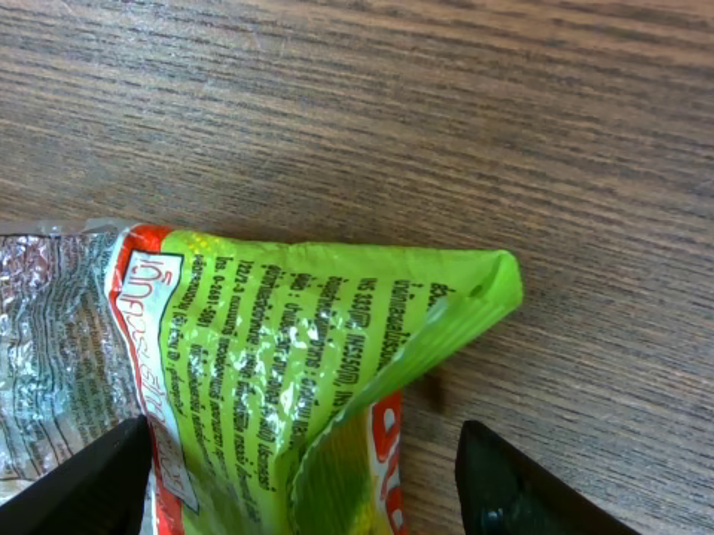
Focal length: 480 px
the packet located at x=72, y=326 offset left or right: Left by 4.6 centimeters
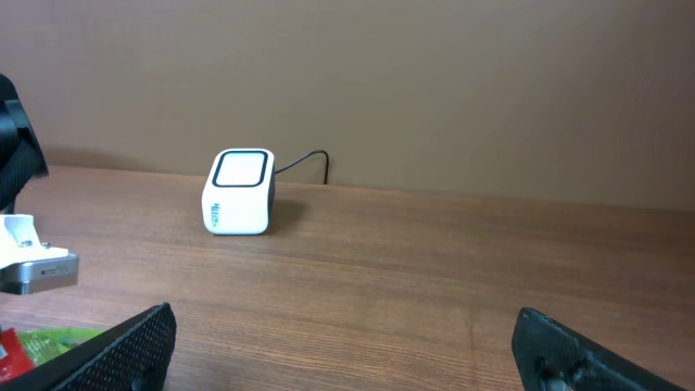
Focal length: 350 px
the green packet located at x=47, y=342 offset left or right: Left by 22.9 centimeters
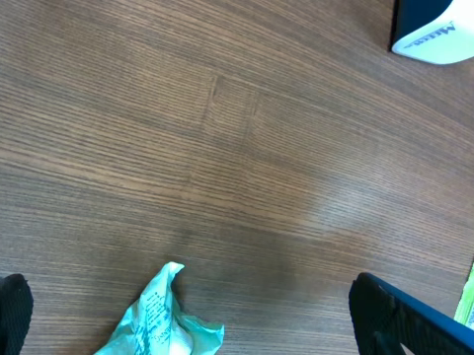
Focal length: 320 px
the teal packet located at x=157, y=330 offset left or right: Left by 2.0 centimeters
